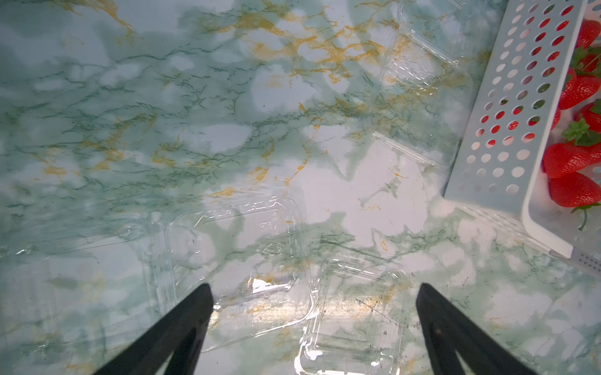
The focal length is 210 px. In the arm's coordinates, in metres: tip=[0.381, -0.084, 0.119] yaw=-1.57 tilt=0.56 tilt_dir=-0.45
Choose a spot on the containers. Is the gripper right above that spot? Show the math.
Containers: pixel (240, 257)
Where the gripper would land: (280, 238)
Offset right in the image: about -0.036 m
Offset up in the image: about -0.014 m
Image right, in the arm's axes = (cos(yaw), sin(yaw)) = (cos(-1.57), sin(-1.57)) = (0.001, -1.000)
Image up, in the arm's axes = (-sin(yaw), cos(yaw)) = (1.000, 0.001)
Move = offset right * image right + offset up * image up = -0.036 * (0.001, -1.000) + (-0.014) * (1.000, 0.001) = (-0.014, 0.036) m
Goal = tip + move = (0.381, -0.084) + (-0.014, 0.036) = (0.367, -0.048) m
Distance to move = sqrt((-0.014)^2 + 0.036^2) = 0.039 m
Lined up (within 0.02 m)? 0.039 >= 0.02, so no
